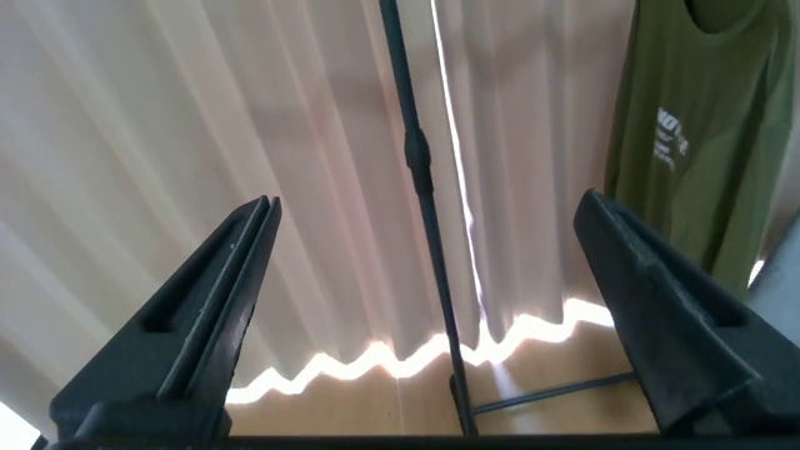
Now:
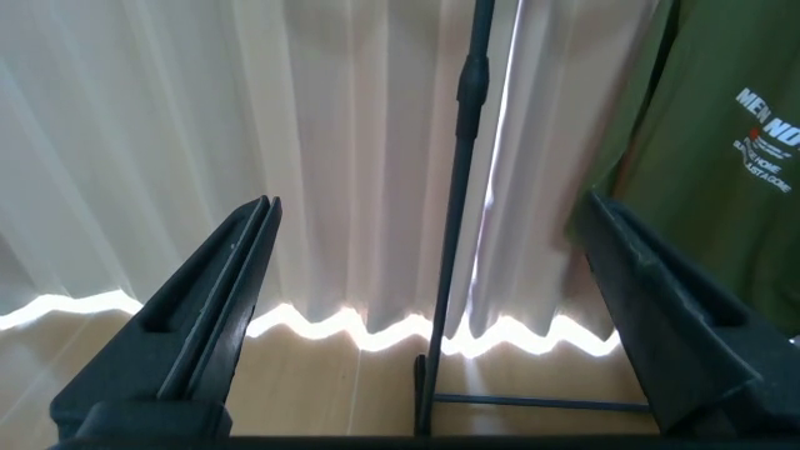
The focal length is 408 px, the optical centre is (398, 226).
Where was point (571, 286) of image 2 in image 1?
[570, 268]
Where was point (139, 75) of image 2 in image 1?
[141, 197]
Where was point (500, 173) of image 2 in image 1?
[471, 195]
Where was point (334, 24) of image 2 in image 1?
[294, 111]
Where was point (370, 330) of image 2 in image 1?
[400, 358]
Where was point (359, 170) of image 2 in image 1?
[350, 224]
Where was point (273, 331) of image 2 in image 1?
[314, 383]
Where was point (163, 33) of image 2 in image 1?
[153, 158]
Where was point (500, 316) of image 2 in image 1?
[515, 317]
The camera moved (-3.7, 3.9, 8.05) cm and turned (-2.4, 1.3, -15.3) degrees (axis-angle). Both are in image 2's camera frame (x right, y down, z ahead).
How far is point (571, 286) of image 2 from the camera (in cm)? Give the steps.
Same point in image 1: (570, 268)
Lens distortion: small
Without the rotation = (570, 268) rotated by (2.4, -1.3, 15.3) degrees = (544, 293)
Disparity in x = 544 - 571 = -27 px
Pixels from centre = 544 - 398 = 146 px
Depth = (focal length * move right - pixels from centre * move ahead) / disparity = (408 * (-3.7) - 146 * 8.05) / (-27) = (-1509.6 - 1175.3) / (-27) = -2684.9 / (-27) = 99.4 cm
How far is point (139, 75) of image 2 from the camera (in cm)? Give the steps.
Same point in image 1: (141, 197)
Lens distortion: small
Without the rotation = (141, 197) rotated by (2.4, -1.3, 15.3) degrees = (146, 110)
Disparity in y = 110 - 75 = 35 px
Pixels from centre = 110 - 226 = -116 px
Depth = (focal length * move down - pixels from centre * move ahead) / disparity = (408 * 3.9 - (-116) * 8.05) / 35 = (1591.2 - (-933.8)) / 35 = 2525 / 35 = 72.1 cm
